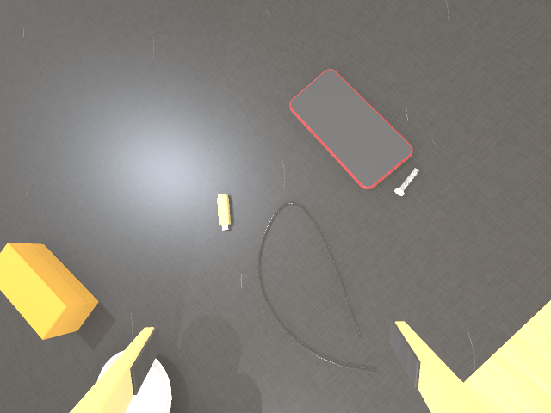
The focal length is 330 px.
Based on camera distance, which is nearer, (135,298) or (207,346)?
(207,346)

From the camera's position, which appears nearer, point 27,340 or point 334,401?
point 334,401

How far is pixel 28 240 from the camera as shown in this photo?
1.610ft

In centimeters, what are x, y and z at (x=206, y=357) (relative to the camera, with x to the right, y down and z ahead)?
(-8.5, 18.5, 40.3)

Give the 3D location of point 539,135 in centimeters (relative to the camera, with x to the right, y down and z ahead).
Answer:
(28.7, -7.7, 35.8)

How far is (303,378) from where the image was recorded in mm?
374

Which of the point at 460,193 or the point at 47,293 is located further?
the point at 47,293

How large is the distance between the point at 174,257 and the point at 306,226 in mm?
180

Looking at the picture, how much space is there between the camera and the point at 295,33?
444 millimetres

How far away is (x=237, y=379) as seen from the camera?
1.281ft

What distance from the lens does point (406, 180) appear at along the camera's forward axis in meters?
0.376

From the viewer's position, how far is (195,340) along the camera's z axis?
0.409m

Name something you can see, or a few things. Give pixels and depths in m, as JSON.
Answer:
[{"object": "bolt", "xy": [406, 182], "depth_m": 0.375}, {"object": "plug", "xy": [224, 211], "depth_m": 0.418}, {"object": "block", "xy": [43, 290], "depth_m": 0.407}, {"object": "phone", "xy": [350, 129], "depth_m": 0.398}]

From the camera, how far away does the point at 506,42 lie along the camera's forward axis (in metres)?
0.380

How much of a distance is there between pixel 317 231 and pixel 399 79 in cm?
21.2

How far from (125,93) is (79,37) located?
0.143 m

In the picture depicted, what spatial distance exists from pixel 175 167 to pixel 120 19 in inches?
10.60

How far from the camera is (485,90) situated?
37.7cm
